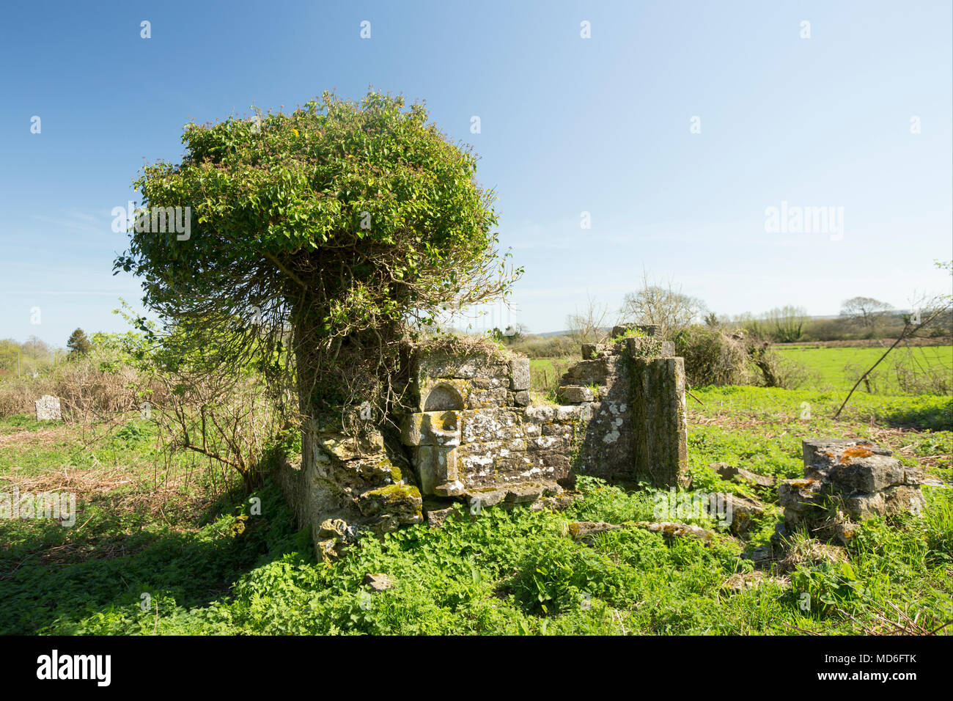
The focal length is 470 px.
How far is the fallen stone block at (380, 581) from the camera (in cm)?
488.7
